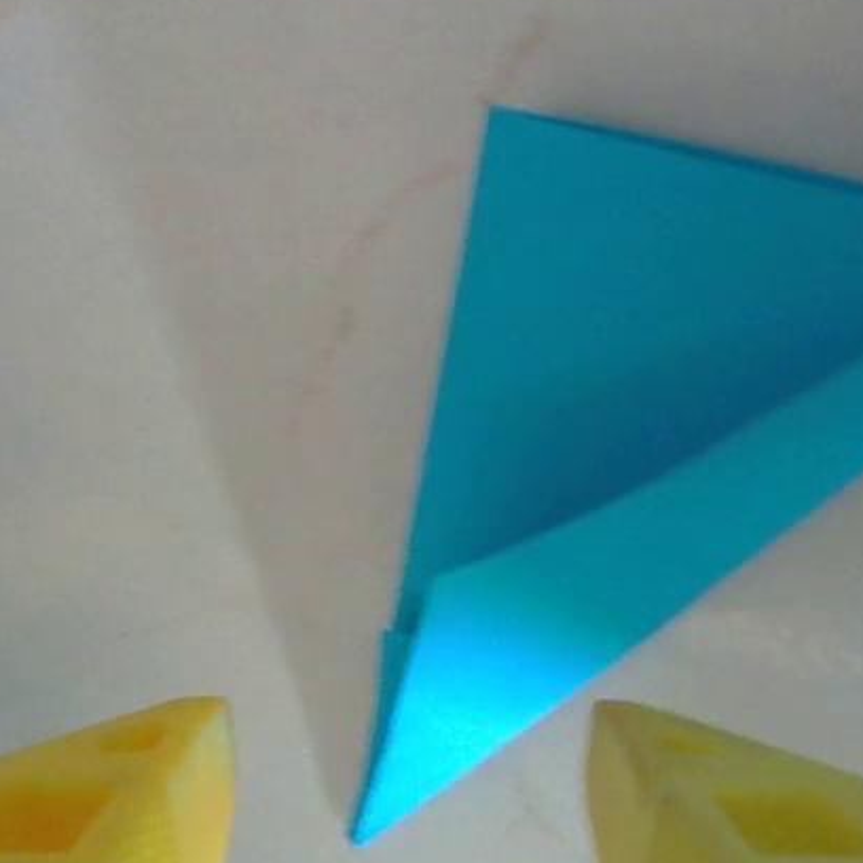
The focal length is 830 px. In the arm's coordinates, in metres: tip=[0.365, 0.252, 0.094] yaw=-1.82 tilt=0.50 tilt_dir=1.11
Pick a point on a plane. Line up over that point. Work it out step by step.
Plane: pixel (680, 443)
Going straight down, the gripper lands at: (600, 495)
Offset right in the picture ≈ 0.013 m
Offset up in the picture ≈ 0.014 m
Picture right, in the arm's axes = (cos(yaw), sin(yaw)) = (cos(-1.82), sin(-1.82)) = (-0.247, -0.969)
Picture up, in the arm's axes = (-sin(yaw), cos(yaw)) = (0.969, -0.247)
Move = offset right × picture right + offset up × picture up = 0.013 × (-0.247, -0.969) + 0.014 × (0.969, -0.247) = (0.010, -0.016) m
Goal = tip + move = (0.365, 0.252) + (0.010, -0.016) = (0.375, 0.236) m
Length of the move = √(0.010² + (-0.016)²) = 0.019 m
Lined up before moving (within 0.02 m)? 0.019 < 0.02, so yes
